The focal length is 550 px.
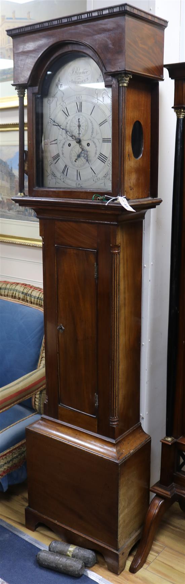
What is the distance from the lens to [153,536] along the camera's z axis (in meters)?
2.15

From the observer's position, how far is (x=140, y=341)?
218 centimetres

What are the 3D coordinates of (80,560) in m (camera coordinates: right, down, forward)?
(-0.04, 1.02, 2.10)

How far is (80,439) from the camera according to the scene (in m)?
2.13

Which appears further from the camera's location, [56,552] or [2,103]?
[2,103]

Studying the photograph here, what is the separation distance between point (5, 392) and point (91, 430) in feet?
1.30

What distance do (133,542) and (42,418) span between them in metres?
0.60

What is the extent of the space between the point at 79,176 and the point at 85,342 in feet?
1.99

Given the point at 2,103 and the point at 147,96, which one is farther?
the point at 2,103

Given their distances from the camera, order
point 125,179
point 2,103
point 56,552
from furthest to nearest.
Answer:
1. point 2,103
2. point 56,552
3. point 125,179

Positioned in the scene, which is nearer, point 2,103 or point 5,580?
point 5,580

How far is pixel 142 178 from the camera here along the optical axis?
6.37ft

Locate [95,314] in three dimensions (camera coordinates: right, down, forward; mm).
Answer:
(9, 81, 2010)

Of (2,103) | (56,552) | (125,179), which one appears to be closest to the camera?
(125,179)

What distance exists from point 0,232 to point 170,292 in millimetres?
1382

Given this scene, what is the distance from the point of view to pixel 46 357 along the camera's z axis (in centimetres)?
223

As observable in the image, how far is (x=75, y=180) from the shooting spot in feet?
6.36

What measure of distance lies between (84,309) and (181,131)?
0.71 meters

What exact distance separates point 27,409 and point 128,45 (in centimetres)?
171

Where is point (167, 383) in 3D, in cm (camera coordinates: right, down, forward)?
(28, 35, 209)

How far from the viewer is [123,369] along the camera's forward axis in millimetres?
2051

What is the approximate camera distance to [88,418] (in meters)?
2.12

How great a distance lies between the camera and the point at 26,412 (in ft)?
8.63
